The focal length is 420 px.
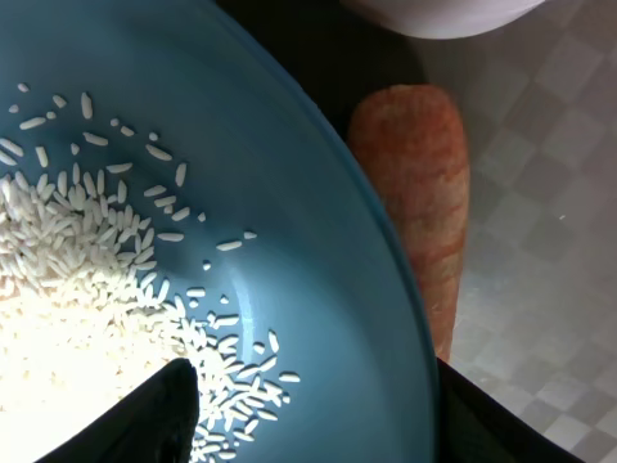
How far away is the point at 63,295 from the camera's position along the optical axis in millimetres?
111

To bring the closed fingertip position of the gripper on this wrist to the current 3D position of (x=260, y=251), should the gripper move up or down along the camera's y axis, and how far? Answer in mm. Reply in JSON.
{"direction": "up", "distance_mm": 29}

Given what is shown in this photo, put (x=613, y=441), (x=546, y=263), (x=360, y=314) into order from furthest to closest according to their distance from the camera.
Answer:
1. (x=613, y=441)
2. (x=546, y=263)
3. (x=360, y=314)

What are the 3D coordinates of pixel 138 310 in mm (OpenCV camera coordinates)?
(-47, 22, 114)

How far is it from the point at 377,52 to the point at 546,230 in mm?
67

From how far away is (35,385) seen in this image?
0.404 ft

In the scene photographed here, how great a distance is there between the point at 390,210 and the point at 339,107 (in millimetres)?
31

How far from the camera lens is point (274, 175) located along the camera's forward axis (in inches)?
3.74

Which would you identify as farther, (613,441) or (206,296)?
(613,441)

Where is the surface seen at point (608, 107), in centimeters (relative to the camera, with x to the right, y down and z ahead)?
(7.5, -3.1, 10.5)

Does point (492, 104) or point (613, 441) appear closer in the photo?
point (492, 104)

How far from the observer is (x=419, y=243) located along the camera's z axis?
93mm

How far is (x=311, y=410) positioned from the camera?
0.116 m

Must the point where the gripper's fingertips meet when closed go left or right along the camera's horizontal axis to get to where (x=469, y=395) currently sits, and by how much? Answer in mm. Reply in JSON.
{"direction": "right", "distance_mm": 30}

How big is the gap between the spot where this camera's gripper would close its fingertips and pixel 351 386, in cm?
1.8

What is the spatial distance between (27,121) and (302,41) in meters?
0.069

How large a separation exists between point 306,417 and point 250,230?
0.056 metres

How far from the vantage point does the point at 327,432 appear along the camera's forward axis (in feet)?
0.377

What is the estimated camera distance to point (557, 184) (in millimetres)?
112

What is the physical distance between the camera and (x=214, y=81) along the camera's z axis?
89mm

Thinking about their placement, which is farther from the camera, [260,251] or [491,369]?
[491,369]

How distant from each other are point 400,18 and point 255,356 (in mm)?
96

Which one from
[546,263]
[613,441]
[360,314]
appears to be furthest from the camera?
[613,441]

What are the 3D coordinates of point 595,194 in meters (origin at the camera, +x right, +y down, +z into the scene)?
(0.077, -0.010, 0.112)

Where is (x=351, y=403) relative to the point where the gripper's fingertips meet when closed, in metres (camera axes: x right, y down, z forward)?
(0.014, 0.010, 0.012)

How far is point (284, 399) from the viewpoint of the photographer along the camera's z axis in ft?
0.394

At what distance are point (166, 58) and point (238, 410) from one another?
0.323 feet
